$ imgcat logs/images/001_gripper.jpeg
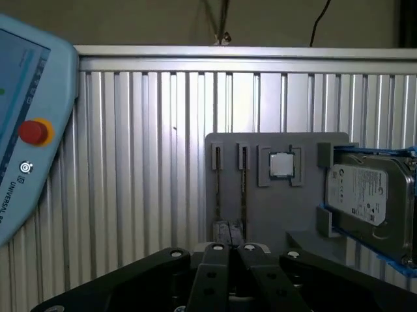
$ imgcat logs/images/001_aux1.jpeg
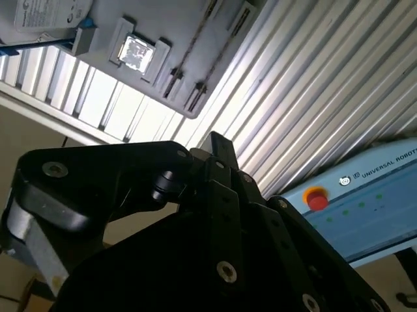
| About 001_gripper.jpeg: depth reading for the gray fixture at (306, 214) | 0.372 m |
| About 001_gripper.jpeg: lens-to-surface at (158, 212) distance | 0.375 m |
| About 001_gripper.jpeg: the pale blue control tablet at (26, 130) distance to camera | 0.313 m |
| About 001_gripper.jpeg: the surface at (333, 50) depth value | 0.363 m |
